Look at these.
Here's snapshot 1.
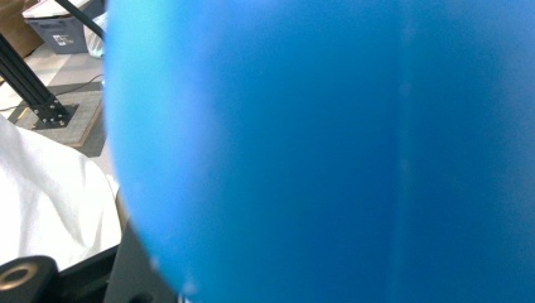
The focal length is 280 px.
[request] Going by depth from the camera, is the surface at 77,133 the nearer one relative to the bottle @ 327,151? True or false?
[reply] false
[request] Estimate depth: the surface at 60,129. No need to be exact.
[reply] about 1.29 m
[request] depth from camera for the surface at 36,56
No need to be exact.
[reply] about 1.80 m
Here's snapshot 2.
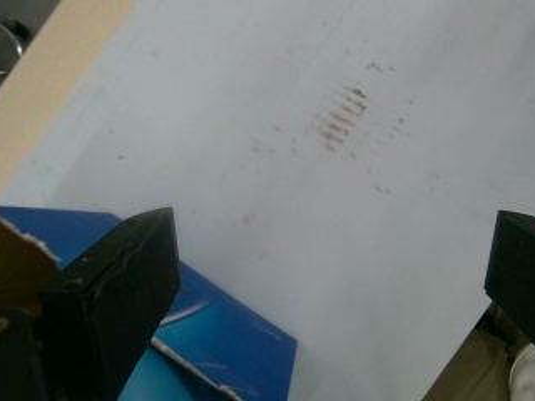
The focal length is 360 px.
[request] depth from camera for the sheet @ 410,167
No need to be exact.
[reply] about 0.37 m
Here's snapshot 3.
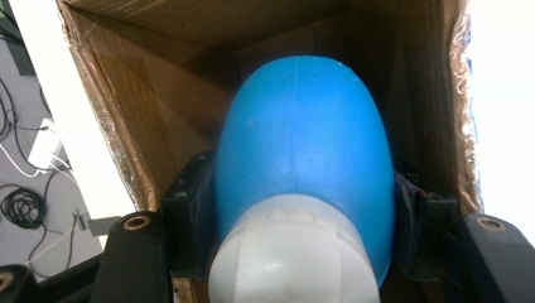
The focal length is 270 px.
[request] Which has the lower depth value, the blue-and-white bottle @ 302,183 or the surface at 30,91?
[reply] the blue-and-white bottle @ 302,183
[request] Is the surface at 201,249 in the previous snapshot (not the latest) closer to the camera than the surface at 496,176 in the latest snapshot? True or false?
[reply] false
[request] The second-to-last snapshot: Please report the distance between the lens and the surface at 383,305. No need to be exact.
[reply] about 0.37 m
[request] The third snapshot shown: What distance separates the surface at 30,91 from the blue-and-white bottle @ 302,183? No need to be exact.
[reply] about 1.35 m
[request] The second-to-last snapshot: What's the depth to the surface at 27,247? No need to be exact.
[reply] about 0.33 m
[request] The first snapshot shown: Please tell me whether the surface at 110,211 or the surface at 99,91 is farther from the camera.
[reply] the surface at 99,91
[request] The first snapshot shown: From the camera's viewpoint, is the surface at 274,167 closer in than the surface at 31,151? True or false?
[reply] true
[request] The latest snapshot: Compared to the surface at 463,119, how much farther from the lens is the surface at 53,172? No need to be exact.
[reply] about 1.04 m
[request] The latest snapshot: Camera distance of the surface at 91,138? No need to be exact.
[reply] about 0.29 m
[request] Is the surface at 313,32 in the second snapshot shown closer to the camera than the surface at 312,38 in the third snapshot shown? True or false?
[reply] false
